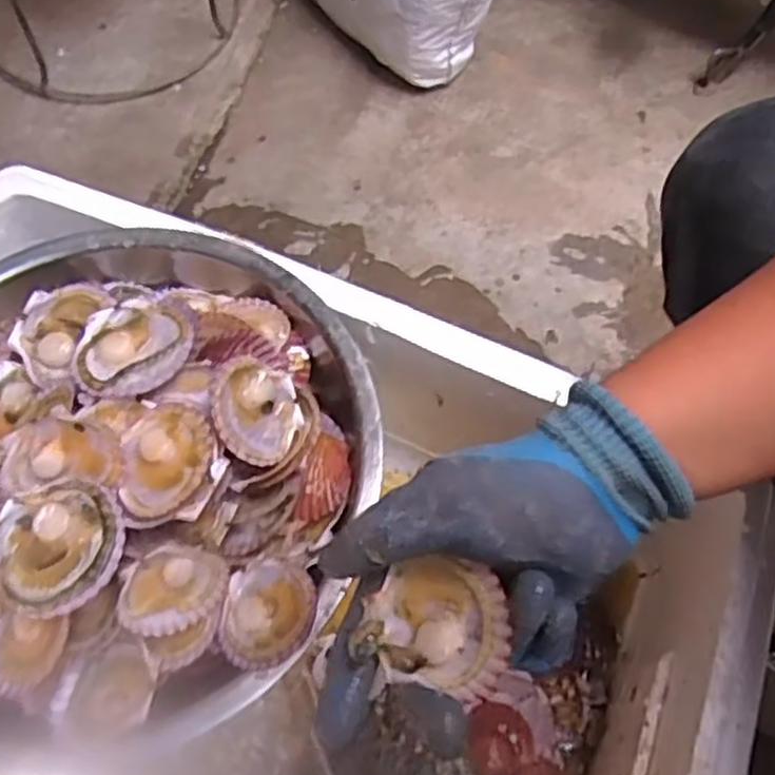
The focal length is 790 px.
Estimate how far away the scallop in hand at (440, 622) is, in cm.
35.0
